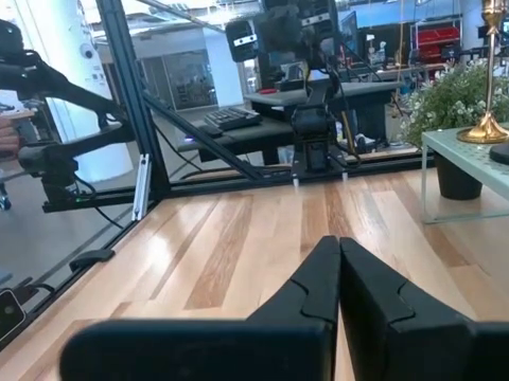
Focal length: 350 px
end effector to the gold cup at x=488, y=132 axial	0.300 meters
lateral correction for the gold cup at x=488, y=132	right
